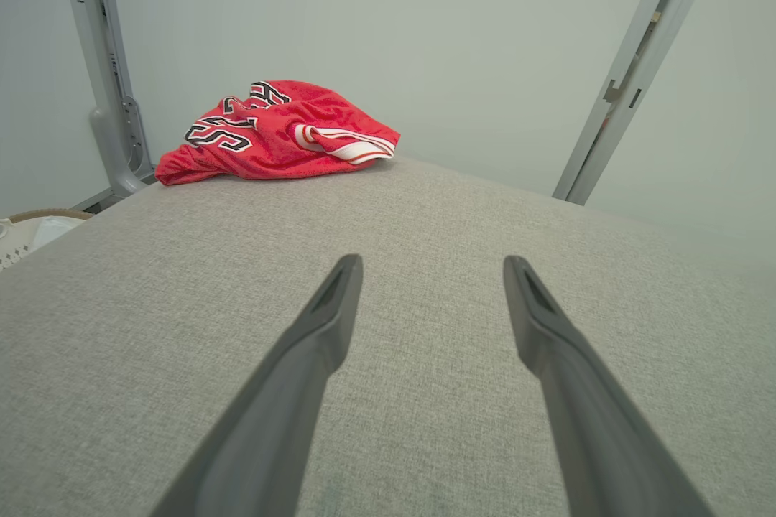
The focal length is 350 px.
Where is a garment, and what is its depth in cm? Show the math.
Pixel: (288, 133)
Opposite edges: (185, 134), (383, 124)
Size in pixels = sqrt((383 - 185)^2 + (134 - 124)^2) = 198 px
Real size ≈ 21.0 cm
Depth = focal length * real size / size in pixels = 350 * 21.0 / 198 = 37.1 cm
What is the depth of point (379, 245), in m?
0.289
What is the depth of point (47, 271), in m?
0.218
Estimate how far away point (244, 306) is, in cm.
21.9
